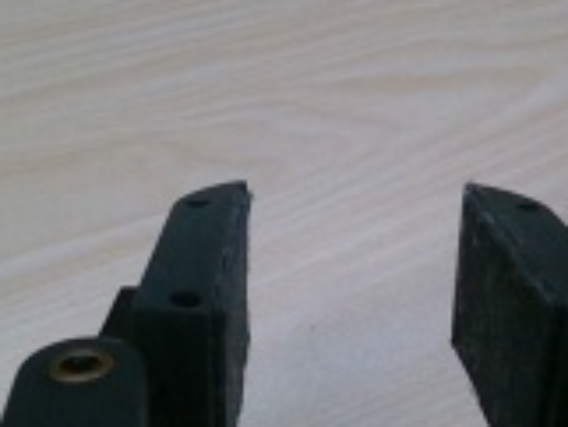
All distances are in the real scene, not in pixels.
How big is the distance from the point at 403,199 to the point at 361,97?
0.042 metres

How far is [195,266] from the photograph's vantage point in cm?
9.0

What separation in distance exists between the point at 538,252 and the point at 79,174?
15.1 cm

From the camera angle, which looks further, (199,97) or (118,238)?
(199,97)

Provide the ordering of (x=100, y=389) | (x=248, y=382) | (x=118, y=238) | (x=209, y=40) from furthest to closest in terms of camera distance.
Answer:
(x=209, y=40) > (x=118, y=238) > (x=248, y=382) > (x=100, y=389)

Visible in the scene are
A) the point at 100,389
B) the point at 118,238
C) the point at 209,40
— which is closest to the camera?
the point at 100,389

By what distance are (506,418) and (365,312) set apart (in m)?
0.097

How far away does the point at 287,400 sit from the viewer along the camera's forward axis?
0.567 feet

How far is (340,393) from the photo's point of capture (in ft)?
0.572

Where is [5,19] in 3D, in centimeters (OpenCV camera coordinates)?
(-9.0, -6.3, 25.4)

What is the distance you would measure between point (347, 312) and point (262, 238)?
0.101 ft

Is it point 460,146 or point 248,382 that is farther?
point 460,146

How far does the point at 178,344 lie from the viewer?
3.16 inches

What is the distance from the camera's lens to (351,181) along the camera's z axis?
0.705 feet

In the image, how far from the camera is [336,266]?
0.646 feet

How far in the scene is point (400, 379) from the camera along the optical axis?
0.177m

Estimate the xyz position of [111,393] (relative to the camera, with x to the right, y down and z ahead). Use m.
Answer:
(-0.016, 0.017, 0.070)

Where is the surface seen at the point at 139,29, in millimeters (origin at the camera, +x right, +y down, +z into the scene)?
(-47, -59, 253)

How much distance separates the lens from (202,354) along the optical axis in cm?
8.0

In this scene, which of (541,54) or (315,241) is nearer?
(315,241)

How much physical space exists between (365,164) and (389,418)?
0.078 metres

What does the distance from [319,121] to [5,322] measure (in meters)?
0.105

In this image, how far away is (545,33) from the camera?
0.856 ft
